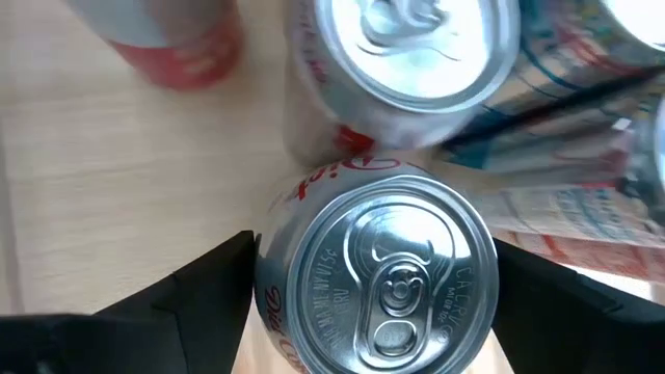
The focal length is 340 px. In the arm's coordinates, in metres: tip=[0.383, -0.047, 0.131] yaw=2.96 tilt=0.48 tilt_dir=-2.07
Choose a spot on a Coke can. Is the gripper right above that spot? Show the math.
Coke can: at (377, 282)
Spot straight below the gripper: (371, 244)
Gap right in the picture ≈ -0.007 m
Gap up in the picture ≈ -0.006 m
Picture right, in the arm's axes = (cos(yaw), sin(yaw)) = (cos(2.96), sin(2.96)) = (-0.984, 0.181)
Picture up, in the arm's axes = (-sin(yaw), cos(yaw)) = (-0.181, -0.984)
Move = gap right × picture right + gap up × picture up = -0.007 × (-0.984, 0.181) + (-0.006) × (-0.181, -0.984) = (0.008, 0.005) m
Target = tip + move = (0.383, -0.047) + (0.008, 0.005) = (0.391, -0.042) m
Distance to move = √(0.008² + 0.005²) = 0.009 m
Lined up (within 0.02 m)? 0.009 < 0.02, so yes
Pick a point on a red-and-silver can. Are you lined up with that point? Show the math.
Red-and-silver can: at (177, 36)
Spot straight below the gripper: (371, 244)
Gap right in the picture ≈ -0.070 m
Gap up in the picture ≈ 0.078 m
Picture right, in the arm's axes = (cos(yaw), sin(yaw)) = (cos(2.96), sin(2.96)) = (-0.984, 0.181)
Picture up, in the arm's axes = (-sin(yaw), cos(yaw)) = (-0.181, -0.984)
Move = gap right × picture right + gap up × picture up = -0.070 × (-0.984, 0.181) + 0.078 × (-0.181, -0.984) = (0.055, -0.089) m
Target = tip + move = (0.383, -0.047) + (0.055, -0.089) = (0.438, -0.136) m
Distance to move = √(0.055² + (-0.089)²) = 0.105 m
Lined up (within 0.02 m)? 0.105 ≥ 0.02, so no
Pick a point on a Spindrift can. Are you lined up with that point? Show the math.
Spindrift can: at (592, 39)
Spot straight below the gripper: (371, 244)
Gap right in the picture ≈ 0.053 m
Gap up in the picture ≈ 0.055 m
Picture right, in the arm's axes = (cos(yaw), sin(yaw)) = (cos(2.96), sin(2.96)) = (-0.984, 0.181)
Picture up, in the arm's axes = (-sin(yaw), cos(yaw)) = (-0.181, -0.984)
Move = gap right × picture right + gap up × picture up = 0.053 × (-0.984, 0.181) + 0.055 × (-0.181, -0.984) = (-0.062, -0.045) m
Target = tip + move = (0.383, -0.047) + (-0.062, -0.045) = (0.321, -0.092) m
Distance to move = √((-0.062)² + (-0.045)²) = 0.077 m
Lined up (within 0.02 m)? 0.077 ≥ 0.02, so no
